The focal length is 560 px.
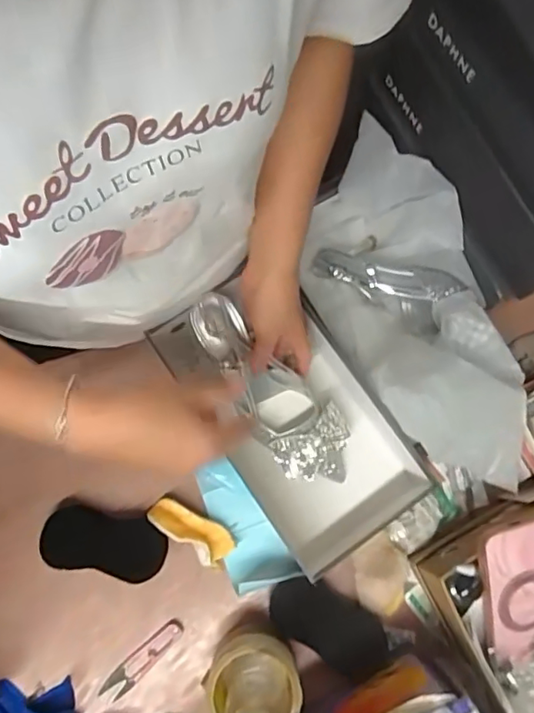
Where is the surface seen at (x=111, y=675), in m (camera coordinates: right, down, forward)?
(-0.160, 0.330, 0.584)

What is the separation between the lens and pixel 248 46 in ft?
0.920

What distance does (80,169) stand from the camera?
0.931 feet

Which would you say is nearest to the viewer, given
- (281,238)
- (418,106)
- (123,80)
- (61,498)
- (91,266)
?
(123,80)

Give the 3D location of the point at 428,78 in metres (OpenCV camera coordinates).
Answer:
(0.154, -0.265, 0.539)

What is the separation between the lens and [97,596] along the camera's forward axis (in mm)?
595

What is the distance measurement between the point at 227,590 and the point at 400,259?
0.413m

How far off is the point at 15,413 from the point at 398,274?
412 mm

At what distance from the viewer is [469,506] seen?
0.626 metres

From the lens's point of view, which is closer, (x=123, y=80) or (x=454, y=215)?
(x=123, y=80)

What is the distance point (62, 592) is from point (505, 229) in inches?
22.91

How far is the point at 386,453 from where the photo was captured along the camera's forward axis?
2.079 ft

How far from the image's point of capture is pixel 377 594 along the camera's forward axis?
593 mm

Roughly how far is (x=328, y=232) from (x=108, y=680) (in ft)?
1.818

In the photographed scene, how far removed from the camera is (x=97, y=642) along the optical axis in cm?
58.4

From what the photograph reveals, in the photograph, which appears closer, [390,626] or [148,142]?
[148,142]

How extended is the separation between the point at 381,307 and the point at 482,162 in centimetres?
18.3

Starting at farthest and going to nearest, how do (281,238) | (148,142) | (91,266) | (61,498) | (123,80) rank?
(61,498) → (281,238) → (91,266) → (148,142) → (123,80)

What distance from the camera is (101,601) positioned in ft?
1.947

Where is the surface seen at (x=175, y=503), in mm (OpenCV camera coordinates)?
(-99, 158, 610)

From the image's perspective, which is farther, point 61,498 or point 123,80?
point 61,498

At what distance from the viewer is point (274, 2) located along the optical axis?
27.5cm

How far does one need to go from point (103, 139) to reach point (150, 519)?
1.417ft
